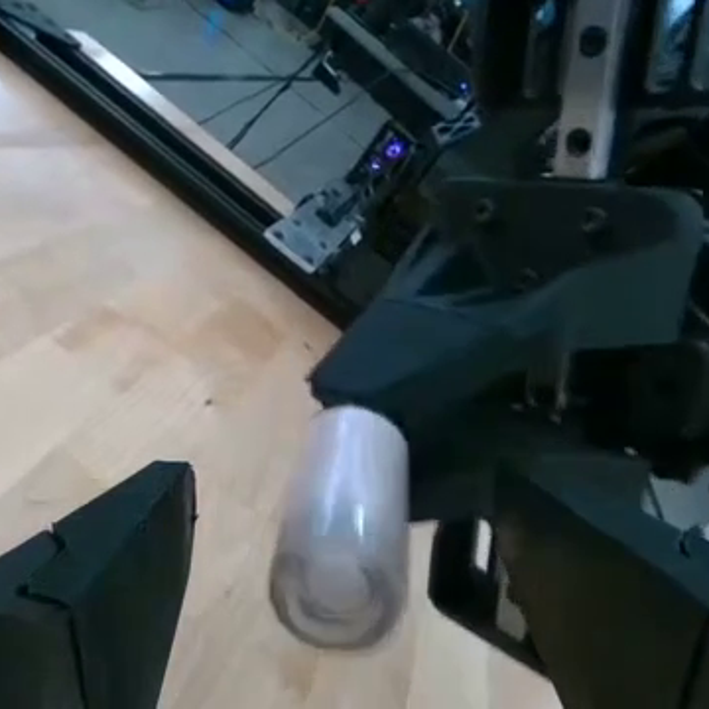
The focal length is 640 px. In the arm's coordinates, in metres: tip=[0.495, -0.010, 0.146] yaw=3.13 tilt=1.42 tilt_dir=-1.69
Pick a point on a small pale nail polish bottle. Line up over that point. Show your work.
Small pale nail polish bottle: at (341, 522)
Where the gripper would land: (342, 472)
Error right in the image ~ -0.006 m
Error up in the image ~ -0.020 m
Image right, in the arm's axes = (cos(yaw), sin(yaw)) = (cos(3.13), sin(3.13)) = (-1.000, 0.012)
Image up, in the arm's axes = (-sin(yaw), cos(yaw)) = (-0.012, -1.000)
Move = error right * image right + error up * image up = -0.006 * (-1.000, 0.012) + (-0.020) * (-0.012, -1.000) = (0.006, 0.020) m
Target = tip + move = (0.495, -0.010) + (0.006, 0.020) = (0.501, 0.010) m
Length of the move = sqrt(0.006**2 + 0.020**2) = 0.021 m
Lined up already (within 0.02 m)? 0.021 >= 0.02, so no
